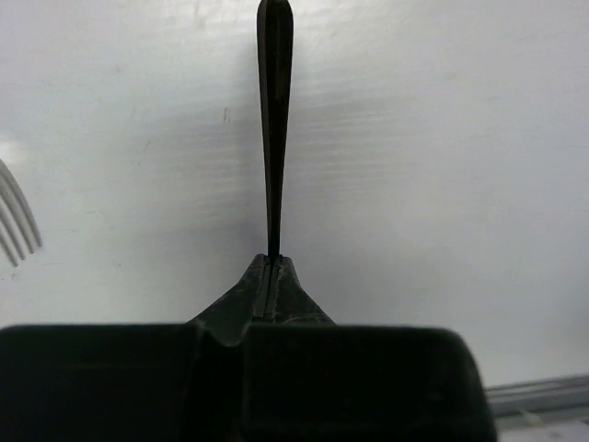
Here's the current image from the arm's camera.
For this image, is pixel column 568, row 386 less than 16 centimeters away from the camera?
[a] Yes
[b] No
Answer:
[b] No
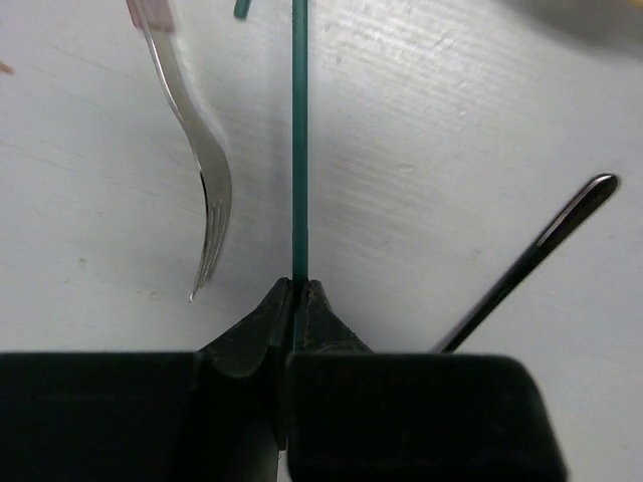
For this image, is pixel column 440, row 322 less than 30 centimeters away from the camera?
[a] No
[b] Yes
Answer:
[b] Yes
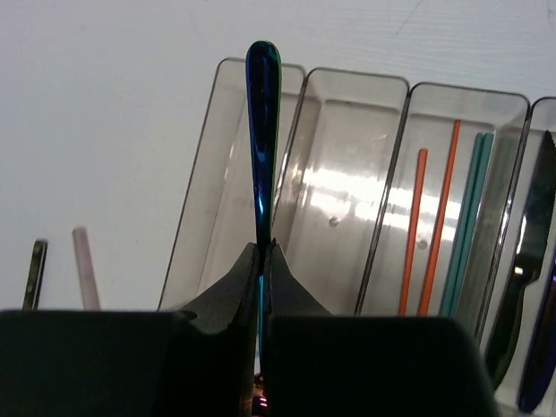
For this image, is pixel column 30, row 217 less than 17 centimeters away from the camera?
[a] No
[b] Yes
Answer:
[a] No
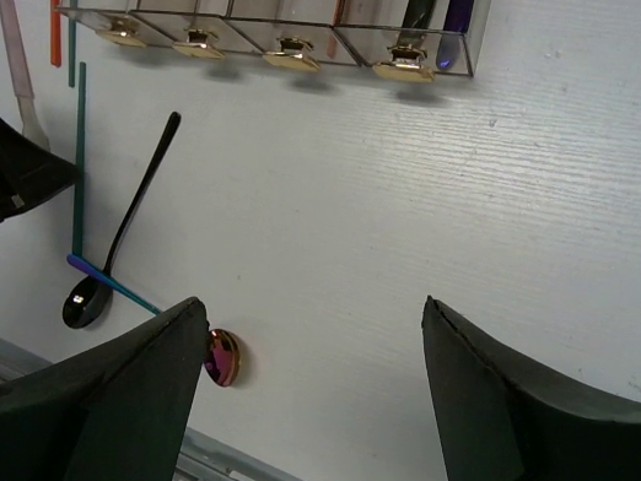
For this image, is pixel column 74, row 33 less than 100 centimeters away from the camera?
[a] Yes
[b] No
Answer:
[a] Yes
